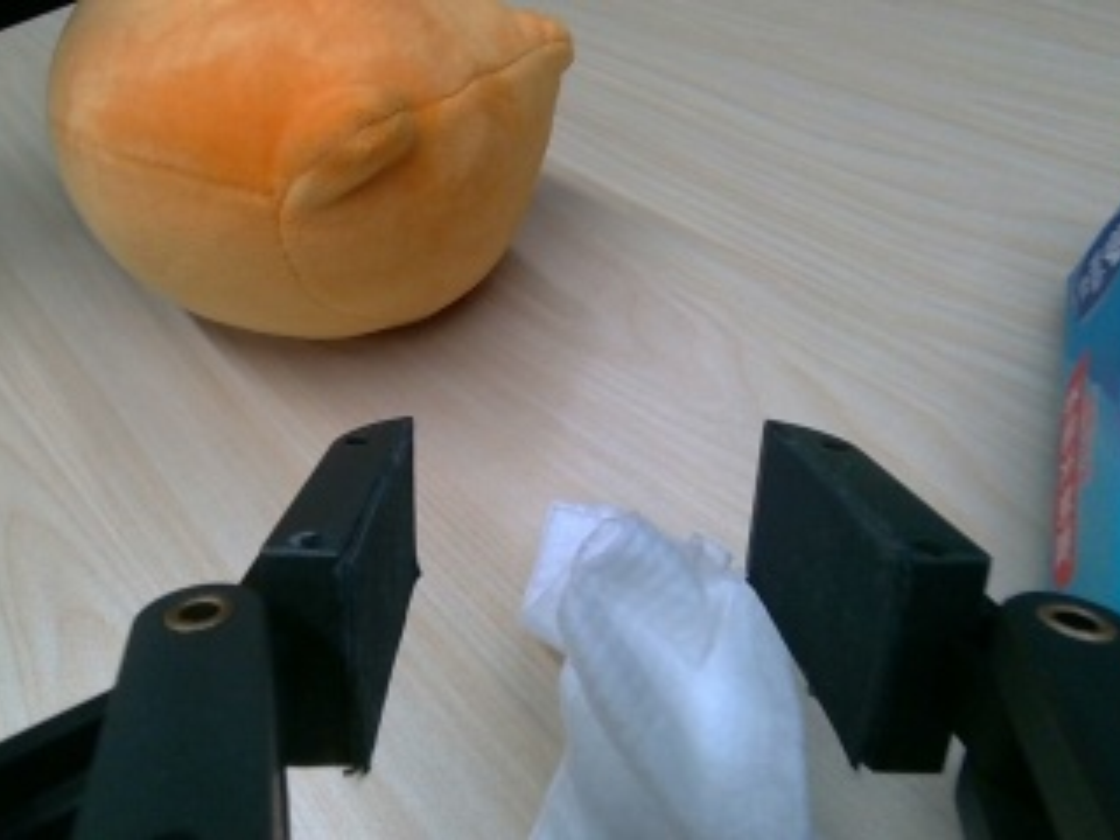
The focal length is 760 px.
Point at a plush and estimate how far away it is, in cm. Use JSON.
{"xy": [302, 138], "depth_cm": 17.0}
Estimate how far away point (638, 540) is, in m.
0.142
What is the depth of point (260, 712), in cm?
5.4
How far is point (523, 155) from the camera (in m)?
0.205
